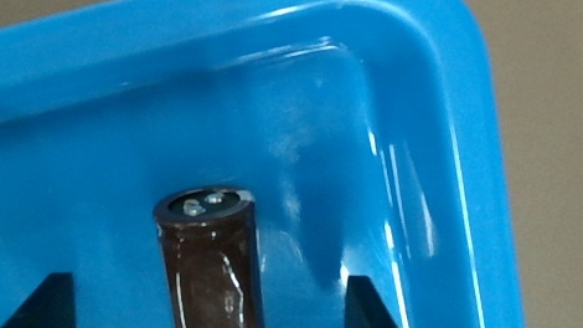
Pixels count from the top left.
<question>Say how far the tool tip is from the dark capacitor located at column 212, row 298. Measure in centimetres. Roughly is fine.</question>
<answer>3</answer>
